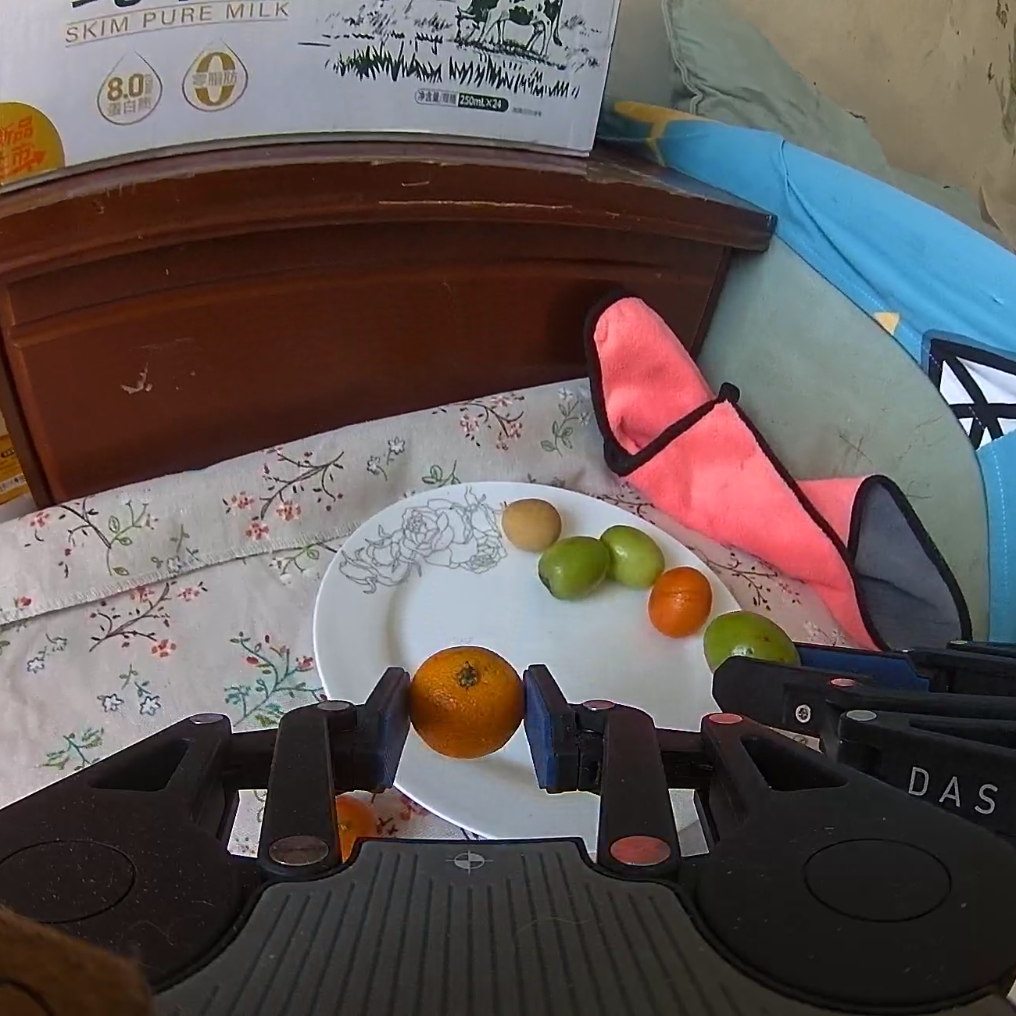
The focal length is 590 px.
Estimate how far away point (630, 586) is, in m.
0.280
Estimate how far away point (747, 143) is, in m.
0.322
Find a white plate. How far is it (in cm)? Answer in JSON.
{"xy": [429, 577], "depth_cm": 27.3}
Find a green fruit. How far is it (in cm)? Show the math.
Position in the image: (572, 569)
Edge pixels: (547, 588), (603, 543)
Span in the image = sqrt((603 - 547)^2 + (588 - 543)^2) = 72 px
True span ≈ 3.5 cm
Distance from the camera = focal length * true span / span in the image = 590 * 3.5 / 72 = 28.7 cm
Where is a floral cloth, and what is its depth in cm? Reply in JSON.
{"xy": [51, 640], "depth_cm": 21.4}
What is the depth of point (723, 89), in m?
0.450
